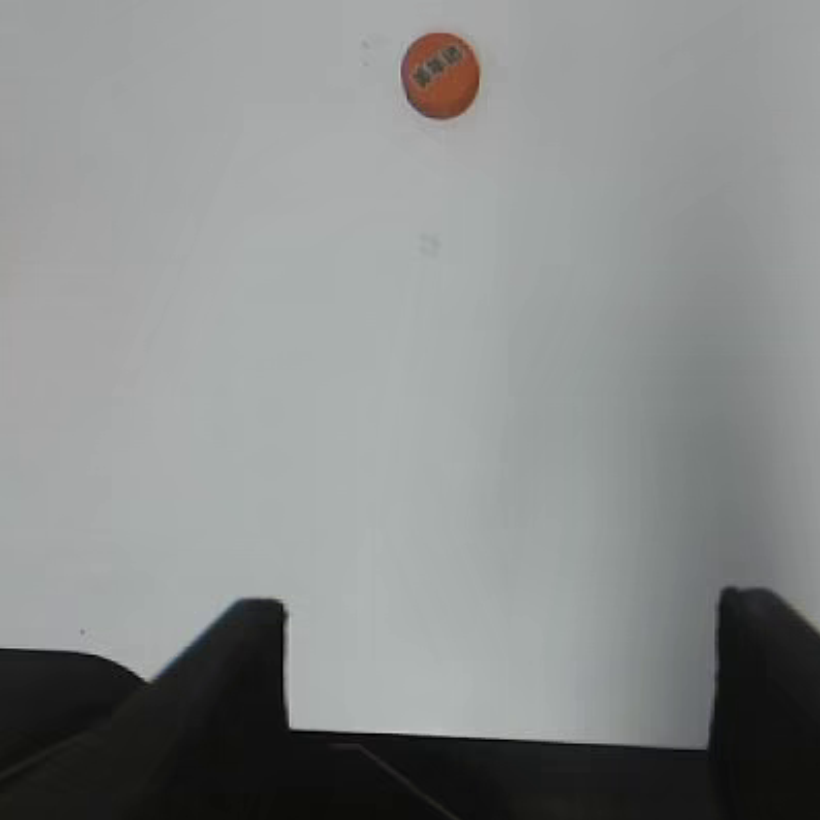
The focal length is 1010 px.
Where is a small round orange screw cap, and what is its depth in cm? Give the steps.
Position in the image: (440, 71)
Opposite edges: (403, 76), (480, 76)
Size in the image = 480 - 403 = 77 px
Physical size ≈ 2.8 cm
Distance from the camera = focal length * physical size / size in the image = 1010 * 2.8 / 77 = 36.7 cm
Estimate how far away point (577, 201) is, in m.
0.38
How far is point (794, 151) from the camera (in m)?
0.38
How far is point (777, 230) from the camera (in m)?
0.38
